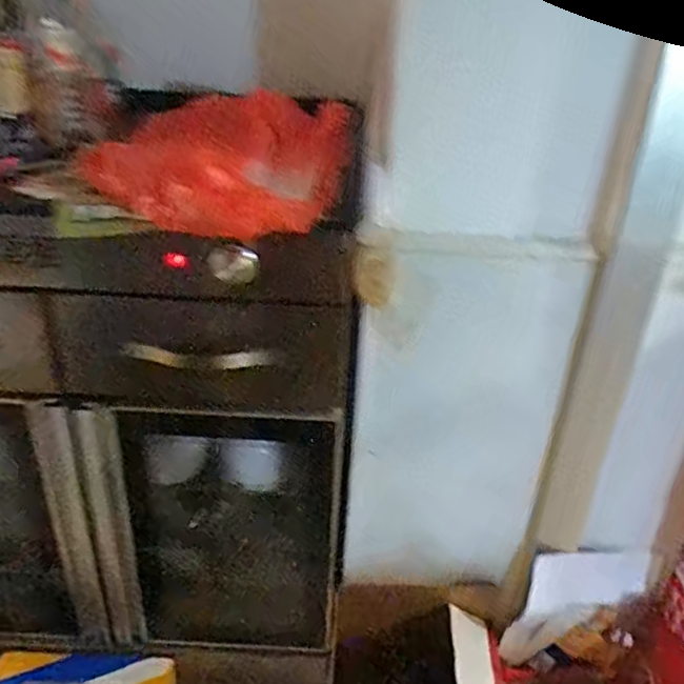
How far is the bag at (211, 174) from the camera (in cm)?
77.3
